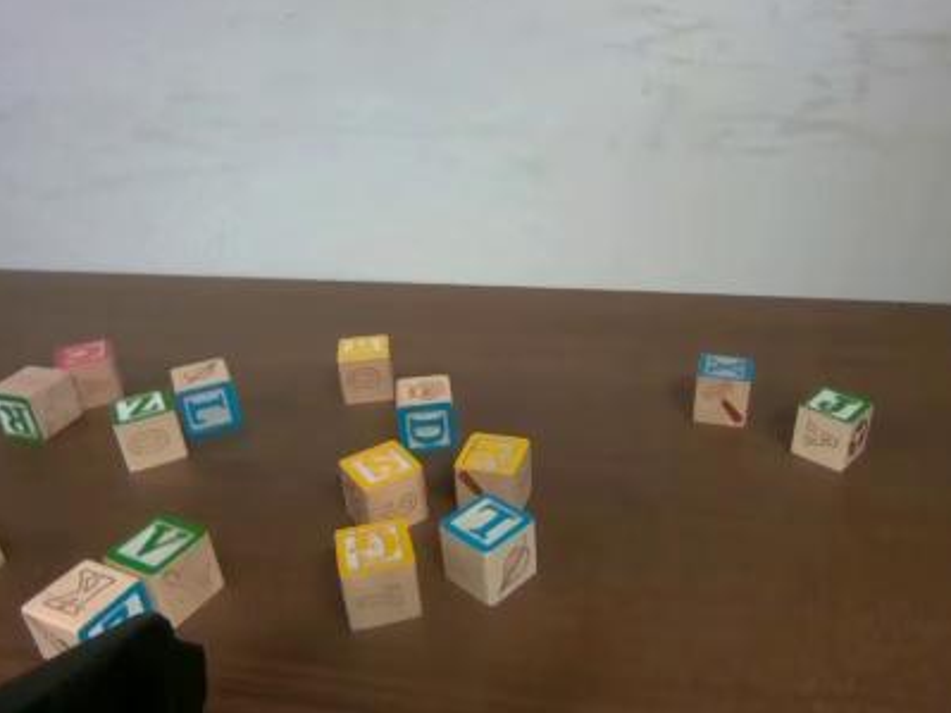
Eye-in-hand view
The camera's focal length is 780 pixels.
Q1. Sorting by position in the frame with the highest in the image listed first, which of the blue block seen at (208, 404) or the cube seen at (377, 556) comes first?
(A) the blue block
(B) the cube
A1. A

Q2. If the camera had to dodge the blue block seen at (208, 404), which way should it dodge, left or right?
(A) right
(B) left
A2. A

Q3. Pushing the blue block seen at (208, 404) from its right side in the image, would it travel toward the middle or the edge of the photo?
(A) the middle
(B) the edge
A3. B

